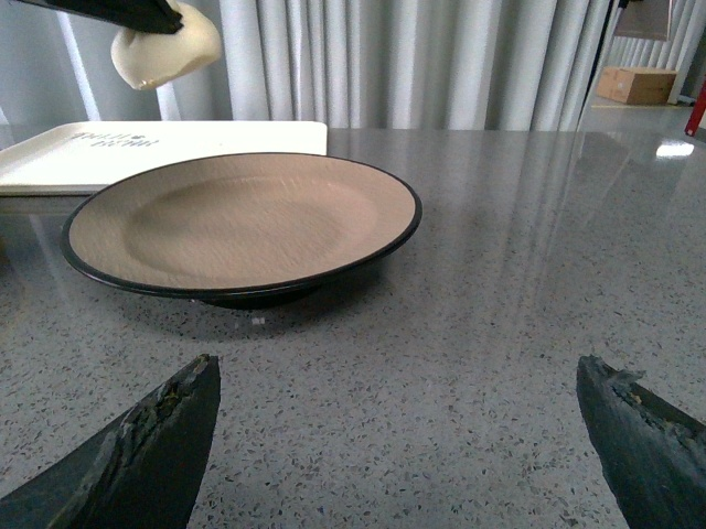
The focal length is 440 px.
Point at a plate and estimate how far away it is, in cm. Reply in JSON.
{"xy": [234, 228], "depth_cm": 32.1}
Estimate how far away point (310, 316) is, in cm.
26.2
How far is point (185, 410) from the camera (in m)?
0.082
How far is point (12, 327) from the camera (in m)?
0.250
